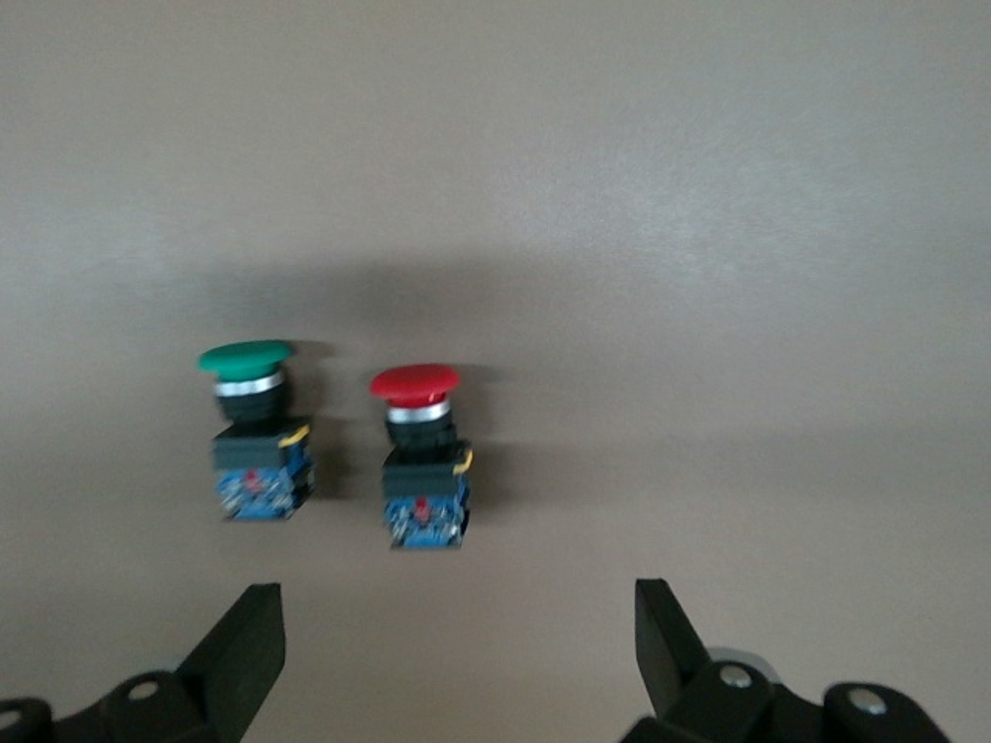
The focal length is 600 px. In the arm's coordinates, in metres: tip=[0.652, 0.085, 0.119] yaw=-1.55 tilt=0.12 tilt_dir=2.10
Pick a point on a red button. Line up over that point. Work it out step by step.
Red button: at (421, 451)
Where the gripper would land: (502, 451)
Gap right in the picture ~ -0.033 m
Gap up in the picture ~ 0.008 m
Picture right, in the arm's axes = (cos(yaw), sin(yaw)) = (cos(-1.55), sin(-1.55)) = (0.021, -1.000)
Picture up, in the arm's axes = (-sin(yaw), cos(yaw)) = (1.000, 0.021)
Move = gap right * picture right + gap up * picture up = -0.033 * (0.021, -1.000) + 0.008 * (1.000, 0.021) = (0.007, 0.033) m
Goal = tip + move = (0.652, 0.085) + (0.007, 0.033) = (0.659, 0.118) m
Distance to move = sqrt(0.007**2 + 0.033**2) = 0.034 m
Lined up before the move (within 0.02 m)? 0.034 >= 0.02, so no
